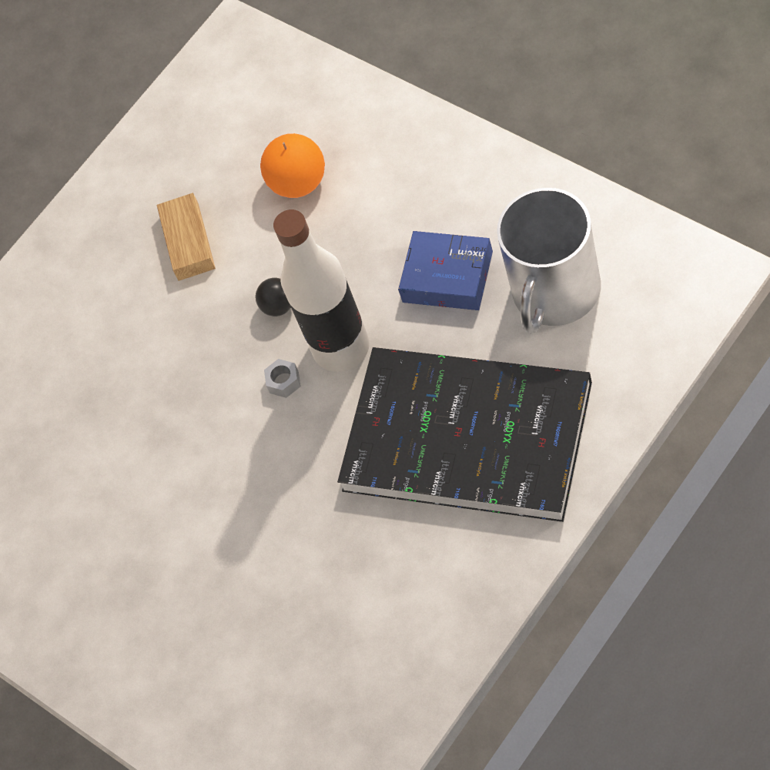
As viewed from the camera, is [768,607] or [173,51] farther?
[173,51]

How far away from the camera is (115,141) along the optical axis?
2192 millimetres

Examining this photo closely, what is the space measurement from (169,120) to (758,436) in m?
0.961

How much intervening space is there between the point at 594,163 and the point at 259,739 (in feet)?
4.849

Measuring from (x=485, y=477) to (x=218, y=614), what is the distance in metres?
0.287

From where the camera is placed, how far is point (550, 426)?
190.1cm

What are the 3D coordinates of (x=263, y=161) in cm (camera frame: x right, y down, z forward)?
(-12.7, -23.4, 207.6)

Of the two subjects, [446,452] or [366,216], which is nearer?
[446,452]

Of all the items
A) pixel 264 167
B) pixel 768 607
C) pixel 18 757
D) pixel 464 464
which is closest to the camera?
pixel 768 607

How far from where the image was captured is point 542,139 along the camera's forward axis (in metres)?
3.110

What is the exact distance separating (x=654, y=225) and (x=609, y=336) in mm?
135

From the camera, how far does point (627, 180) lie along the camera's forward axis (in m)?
3.045

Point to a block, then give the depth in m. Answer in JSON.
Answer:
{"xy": [185, 236], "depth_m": 2.086}

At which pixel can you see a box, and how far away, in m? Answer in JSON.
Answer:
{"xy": [446, 270], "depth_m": 2.000}

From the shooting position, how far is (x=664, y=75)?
3.124 m

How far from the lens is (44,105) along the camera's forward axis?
131.12 inches

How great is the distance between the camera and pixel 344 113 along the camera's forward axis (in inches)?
84.69

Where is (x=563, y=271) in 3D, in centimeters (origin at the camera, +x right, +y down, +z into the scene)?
(17.0, -10.8, 189.2)

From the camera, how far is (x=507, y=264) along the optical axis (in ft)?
6.300
